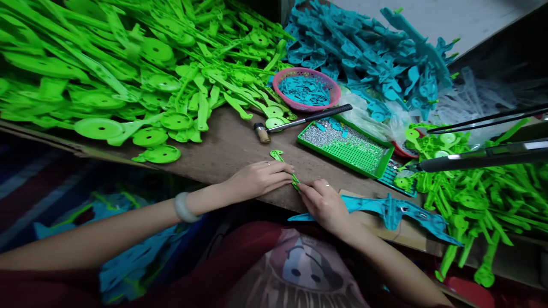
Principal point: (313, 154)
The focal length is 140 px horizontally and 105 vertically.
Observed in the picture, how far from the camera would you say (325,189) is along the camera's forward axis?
0.25 meters

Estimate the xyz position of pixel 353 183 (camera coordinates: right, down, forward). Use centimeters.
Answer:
(10.1, 9.8, 35.0)

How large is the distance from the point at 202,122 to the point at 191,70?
5.95 inches

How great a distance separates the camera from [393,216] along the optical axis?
327mm

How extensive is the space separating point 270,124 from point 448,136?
0.49 m

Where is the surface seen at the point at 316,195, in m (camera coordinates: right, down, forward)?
(0.004, 0.095, 0.241)

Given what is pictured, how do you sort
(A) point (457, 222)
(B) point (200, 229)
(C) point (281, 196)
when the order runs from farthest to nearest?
(B) point (200, 229) → (A) point (457, 222) → (C) point (281, 196)

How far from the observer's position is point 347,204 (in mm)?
305

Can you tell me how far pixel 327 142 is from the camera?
0.36 m

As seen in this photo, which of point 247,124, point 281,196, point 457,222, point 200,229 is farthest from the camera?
point 200,229

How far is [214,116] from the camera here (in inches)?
12.59

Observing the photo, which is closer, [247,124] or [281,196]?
[281,196]

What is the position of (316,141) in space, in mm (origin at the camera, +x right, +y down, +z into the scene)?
(8, -41, 347)

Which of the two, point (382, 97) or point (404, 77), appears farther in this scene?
point (404, 77)

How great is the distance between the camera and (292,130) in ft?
1.18

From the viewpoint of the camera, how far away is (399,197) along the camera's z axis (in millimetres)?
385

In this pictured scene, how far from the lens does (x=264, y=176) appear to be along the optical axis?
0.23 m

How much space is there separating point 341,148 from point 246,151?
0.23 m

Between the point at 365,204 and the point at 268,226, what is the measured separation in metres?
0.24

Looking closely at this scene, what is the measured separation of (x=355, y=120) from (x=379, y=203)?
0.28m

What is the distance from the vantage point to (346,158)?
0.36m

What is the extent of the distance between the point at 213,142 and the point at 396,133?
1.444ft

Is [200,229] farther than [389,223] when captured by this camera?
Yes
